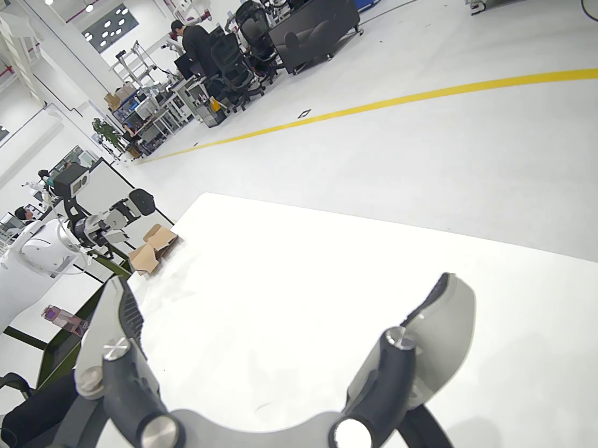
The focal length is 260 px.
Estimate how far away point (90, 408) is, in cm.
7.1
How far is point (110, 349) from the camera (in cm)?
7.8
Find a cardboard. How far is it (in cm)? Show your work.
Location: (145, 259)
Edges: (136, 269), (168, 229)
Size in pixels = √((168 − 136)² + (269 − 229)²) = 51 px
Real size ≈ 14.4 cm
Depth = focal length × real size ÷ size in pixels = 260 × 14.4 ÷ 51 = 73.4 cm
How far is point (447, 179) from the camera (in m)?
1.110
